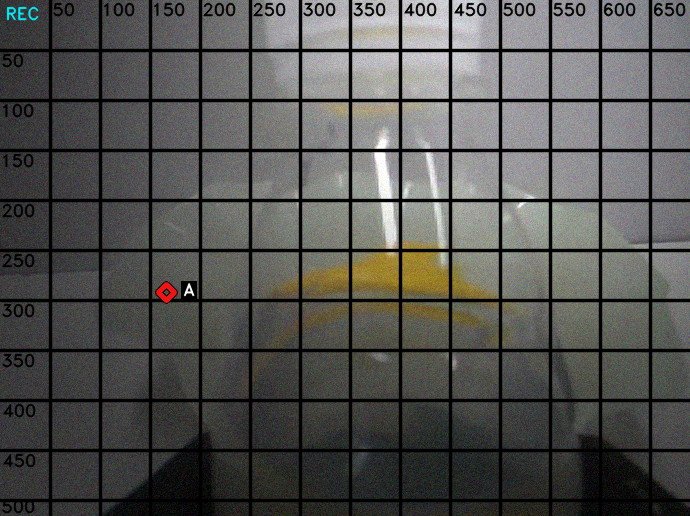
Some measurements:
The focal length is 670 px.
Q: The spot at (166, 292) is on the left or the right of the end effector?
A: I'd say left.
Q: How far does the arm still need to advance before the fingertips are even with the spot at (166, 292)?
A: Around 14.3 centimetres forward.
